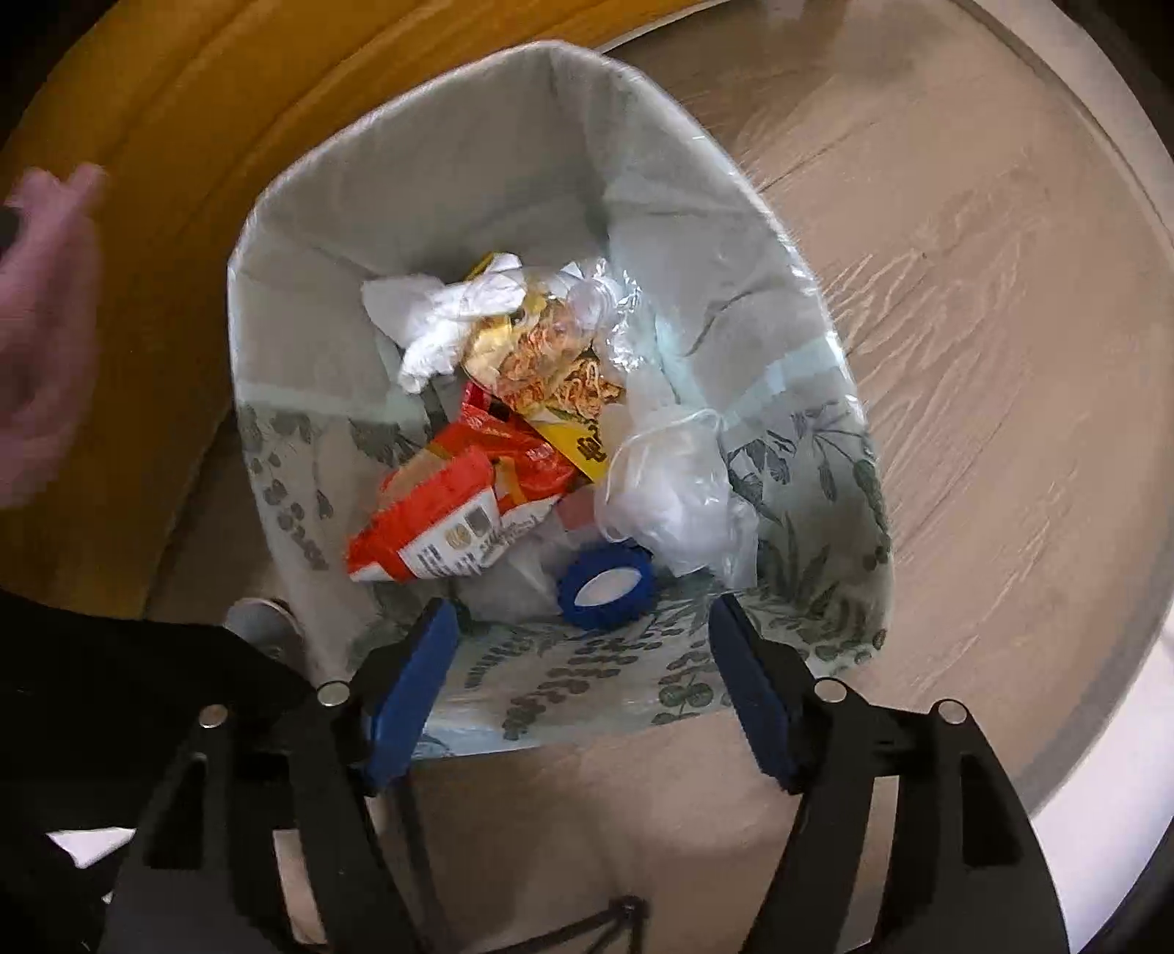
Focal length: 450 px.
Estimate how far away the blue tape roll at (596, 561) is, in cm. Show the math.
Physical size ≈ 5.2 cm
Edges: (559, 599), (653, 575)
Apparent size = √((653 − 559)² + (599 − 575)²) = 97 px
Depth = focal length × physical size / apparent size = 450 × 5.2 / 97 = 24.1 cm
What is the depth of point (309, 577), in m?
0.14
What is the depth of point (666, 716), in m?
0.13
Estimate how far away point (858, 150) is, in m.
0.25
